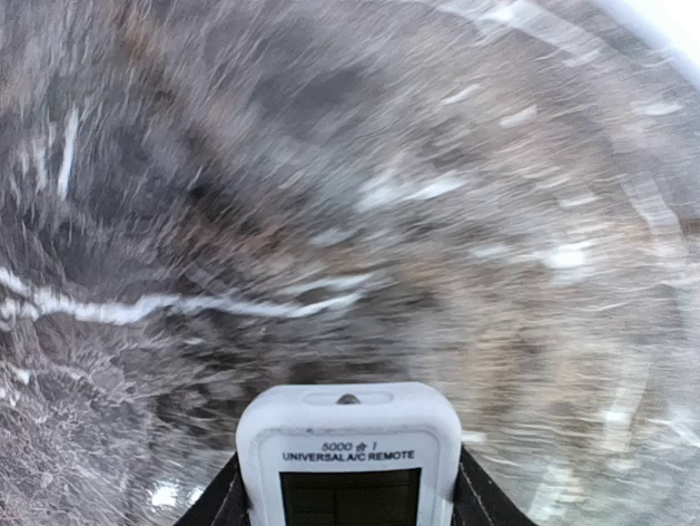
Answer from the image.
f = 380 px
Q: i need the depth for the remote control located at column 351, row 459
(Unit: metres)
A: Approx. 0.072 metres
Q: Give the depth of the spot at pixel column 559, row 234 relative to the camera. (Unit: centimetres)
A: Approx. 20.8 centimetres
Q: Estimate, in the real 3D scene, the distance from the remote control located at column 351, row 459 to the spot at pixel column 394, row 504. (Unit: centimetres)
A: Approx. 1.3 centimetres
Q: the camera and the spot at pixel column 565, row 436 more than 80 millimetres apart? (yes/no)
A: Yes
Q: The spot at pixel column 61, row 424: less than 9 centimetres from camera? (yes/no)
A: No
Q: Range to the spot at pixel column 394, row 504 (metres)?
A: Approx. 0.066 metres
